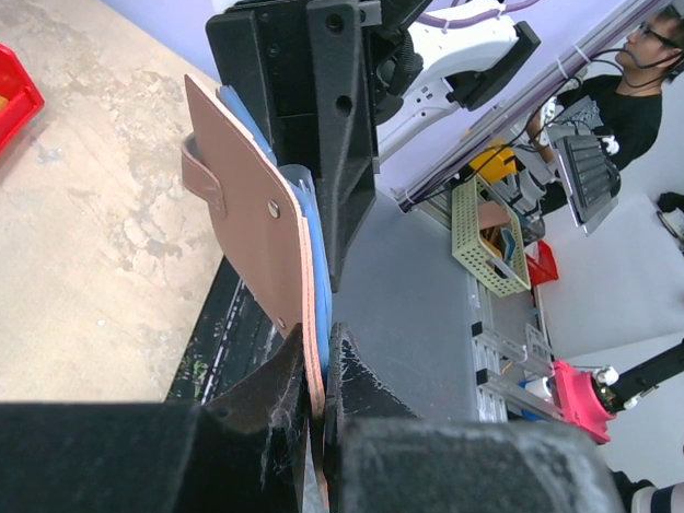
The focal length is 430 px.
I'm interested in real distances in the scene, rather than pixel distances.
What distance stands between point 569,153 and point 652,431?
6.904 ft

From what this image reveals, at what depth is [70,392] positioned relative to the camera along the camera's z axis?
0.42 m

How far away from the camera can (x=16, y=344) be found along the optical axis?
414 mm

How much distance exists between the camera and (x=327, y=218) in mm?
182

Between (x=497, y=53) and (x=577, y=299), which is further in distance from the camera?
(x=577, y=299)

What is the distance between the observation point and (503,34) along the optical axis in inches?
17.48

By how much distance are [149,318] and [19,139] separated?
0.27 m

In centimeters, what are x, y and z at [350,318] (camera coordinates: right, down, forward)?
(1.5, 10.4, 70.8)

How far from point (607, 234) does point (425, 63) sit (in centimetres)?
330.0

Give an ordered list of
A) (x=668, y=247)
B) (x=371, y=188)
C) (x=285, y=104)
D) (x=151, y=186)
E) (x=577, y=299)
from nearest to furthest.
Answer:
(x=285, y=104)
(x=371, y=188)
(x=151, y=186)
(x=668, y=247)
(x=577, y=299)

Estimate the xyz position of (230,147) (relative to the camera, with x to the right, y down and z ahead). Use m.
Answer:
(-0.036, -0.036, 0.139)

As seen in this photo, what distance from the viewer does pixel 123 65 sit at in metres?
0.68

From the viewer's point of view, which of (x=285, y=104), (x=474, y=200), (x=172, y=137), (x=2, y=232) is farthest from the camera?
(x=474, y=200)

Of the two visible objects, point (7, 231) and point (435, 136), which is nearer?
point (7, 231)

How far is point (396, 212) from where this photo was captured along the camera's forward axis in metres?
0.97

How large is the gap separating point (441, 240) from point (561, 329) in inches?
98.60

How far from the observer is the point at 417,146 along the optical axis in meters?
0.91

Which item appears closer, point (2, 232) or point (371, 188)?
point (371, 188)

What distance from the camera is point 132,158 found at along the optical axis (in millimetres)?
607

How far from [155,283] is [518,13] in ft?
2.32

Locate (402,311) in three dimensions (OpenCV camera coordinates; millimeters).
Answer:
(114, 103, 803)

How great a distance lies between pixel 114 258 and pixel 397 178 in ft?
2.11

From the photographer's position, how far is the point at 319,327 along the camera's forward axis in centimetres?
12.2
